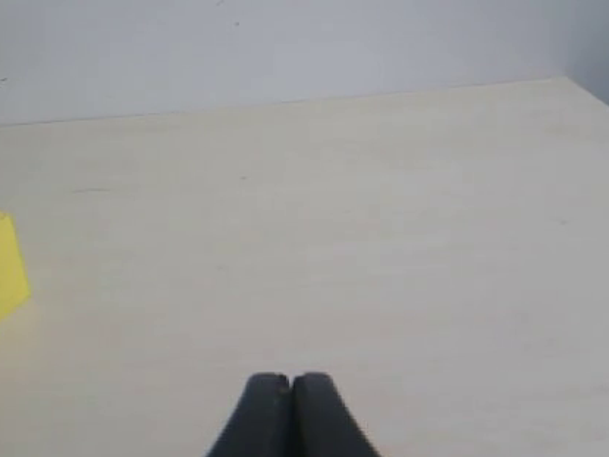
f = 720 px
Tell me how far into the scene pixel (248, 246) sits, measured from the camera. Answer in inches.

19.0 inches

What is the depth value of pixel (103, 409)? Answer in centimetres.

35.7 centimetres

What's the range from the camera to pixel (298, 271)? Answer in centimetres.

45.8 centimetres

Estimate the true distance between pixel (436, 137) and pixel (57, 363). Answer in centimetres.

37.1 centimetres

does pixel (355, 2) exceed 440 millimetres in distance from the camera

yes

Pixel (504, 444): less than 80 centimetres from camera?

yes

